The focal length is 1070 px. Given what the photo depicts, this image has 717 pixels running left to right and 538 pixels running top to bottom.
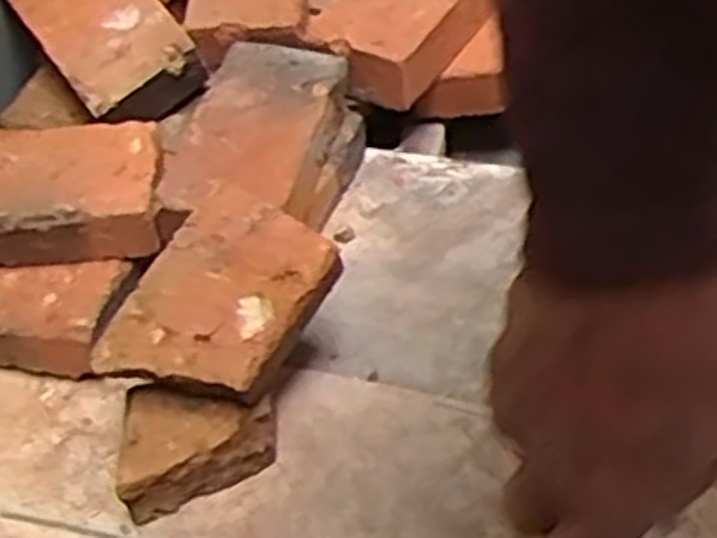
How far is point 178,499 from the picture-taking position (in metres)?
0.690

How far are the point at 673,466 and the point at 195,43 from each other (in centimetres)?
62.1

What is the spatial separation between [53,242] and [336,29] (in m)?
0.293

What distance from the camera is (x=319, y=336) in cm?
78.1

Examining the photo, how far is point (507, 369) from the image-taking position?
0.355 meters

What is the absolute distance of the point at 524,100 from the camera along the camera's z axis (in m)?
0.312

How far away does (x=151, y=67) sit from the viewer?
0.827m

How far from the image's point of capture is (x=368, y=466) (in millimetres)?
706

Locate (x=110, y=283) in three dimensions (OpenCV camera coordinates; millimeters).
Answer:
(-174, 10, 752)

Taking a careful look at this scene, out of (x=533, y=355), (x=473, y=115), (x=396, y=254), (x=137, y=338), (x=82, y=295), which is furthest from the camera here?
(x=473, y=115)

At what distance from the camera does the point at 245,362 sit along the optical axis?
2.134 feet

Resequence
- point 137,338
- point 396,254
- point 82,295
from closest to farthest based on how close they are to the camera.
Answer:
point 137,338 < point 82,295 < point 396,254

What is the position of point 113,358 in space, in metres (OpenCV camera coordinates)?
(-0.151, 0.055, 0.661)

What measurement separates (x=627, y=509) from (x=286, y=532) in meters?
0.372

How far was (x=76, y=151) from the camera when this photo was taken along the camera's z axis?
76.9 cm

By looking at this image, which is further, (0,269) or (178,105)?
(178,105)

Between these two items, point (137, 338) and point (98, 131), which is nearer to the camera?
point (137, 338)

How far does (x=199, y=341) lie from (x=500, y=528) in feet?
0.731

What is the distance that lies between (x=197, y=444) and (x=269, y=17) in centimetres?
38.6

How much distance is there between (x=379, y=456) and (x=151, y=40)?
0.371m

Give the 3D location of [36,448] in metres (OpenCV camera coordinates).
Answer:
(-0.219, 0.122, 0.728)

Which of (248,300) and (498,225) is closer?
(248,300)

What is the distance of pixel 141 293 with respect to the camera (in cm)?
66.9
